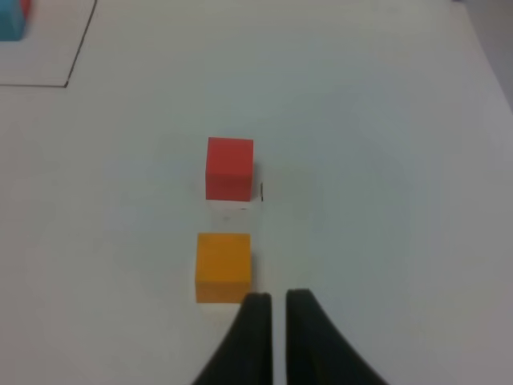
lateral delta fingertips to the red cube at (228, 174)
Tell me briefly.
Estimate: 0.019 m left.

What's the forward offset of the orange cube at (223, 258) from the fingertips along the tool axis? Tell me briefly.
About 0.214 m along the axis.

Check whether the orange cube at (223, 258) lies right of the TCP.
No

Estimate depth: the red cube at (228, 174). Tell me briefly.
About 0.409 m.

